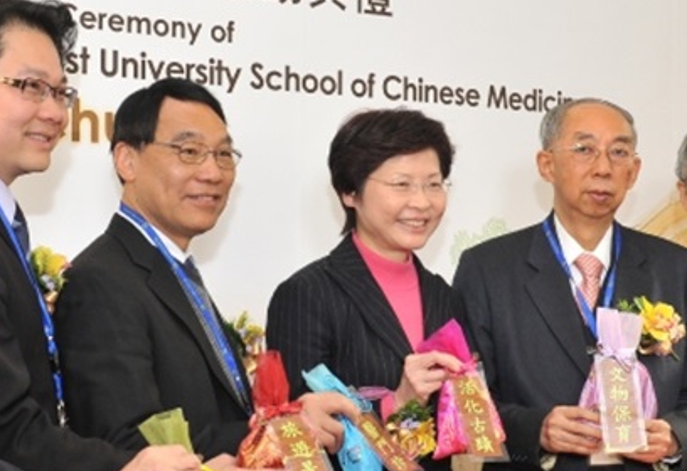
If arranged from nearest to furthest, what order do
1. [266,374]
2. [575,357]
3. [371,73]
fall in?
[266,374], [575,357], [371,73]

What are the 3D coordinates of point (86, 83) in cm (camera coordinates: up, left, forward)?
(32, 54, 293)

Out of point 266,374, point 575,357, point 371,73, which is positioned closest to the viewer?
point 266,374

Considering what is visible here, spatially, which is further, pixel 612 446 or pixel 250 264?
pixel 250 264

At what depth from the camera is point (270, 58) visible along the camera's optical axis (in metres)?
3.18

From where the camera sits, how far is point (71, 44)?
2.37m

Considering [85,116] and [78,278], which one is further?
[85,116]

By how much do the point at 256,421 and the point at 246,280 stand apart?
1014 millimetres

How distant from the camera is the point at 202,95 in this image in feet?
8.29

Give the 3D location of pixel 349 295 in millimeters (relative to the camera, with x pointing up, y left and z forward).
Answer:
(-114, -12, 2597)

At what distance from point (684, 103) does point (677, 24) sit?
0.23m

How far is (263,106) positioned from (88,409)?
1194 millimetres

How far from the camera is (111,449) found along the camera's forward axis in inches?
78.1

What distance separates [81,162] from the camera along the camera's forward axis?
9.65 feet

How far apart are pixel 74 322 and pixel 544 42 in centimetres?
187

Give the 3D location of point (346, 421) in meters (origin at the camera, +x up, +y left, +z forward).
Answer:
(-0.32, 0.00, 2.32)

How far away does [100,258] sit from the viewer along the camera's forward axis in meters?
2.28

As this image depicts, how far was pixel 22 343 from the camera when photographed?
201 cm

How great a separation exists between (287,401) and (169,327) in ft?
0.75

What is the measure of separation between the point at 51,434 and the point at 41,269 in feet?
2.10

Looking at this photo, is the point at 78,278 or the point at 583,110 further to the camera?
the point at 583,110

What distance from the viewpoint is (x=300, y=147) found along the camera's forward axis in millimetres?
3223

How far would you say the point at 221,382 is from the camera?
2.30m
